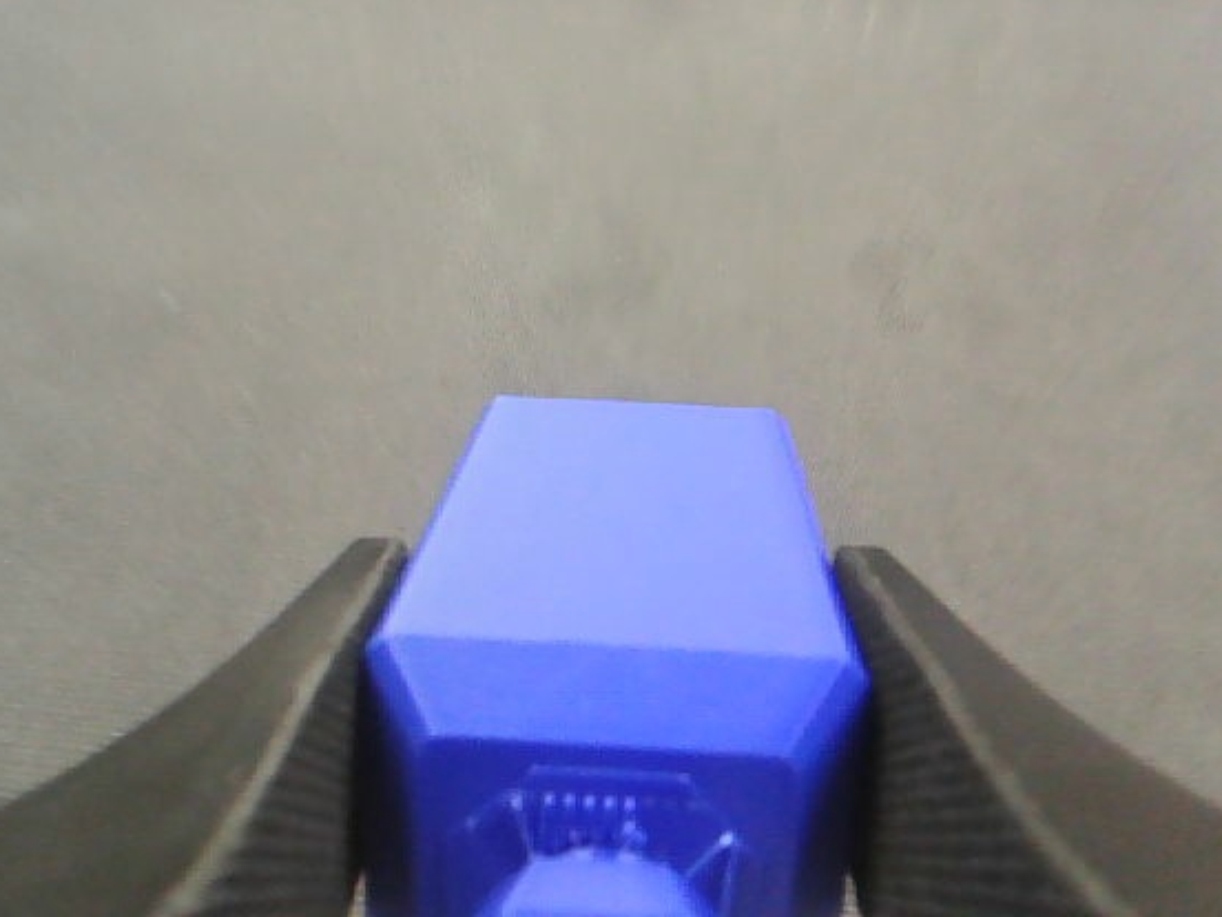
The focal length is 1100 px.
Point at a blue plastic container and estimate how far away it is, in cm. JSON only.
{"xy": [616, 678], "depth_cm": 9.2}
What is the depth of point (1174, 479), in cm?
38.2
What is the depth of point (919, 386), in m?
0.403
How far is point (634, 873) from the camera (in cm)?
8.6
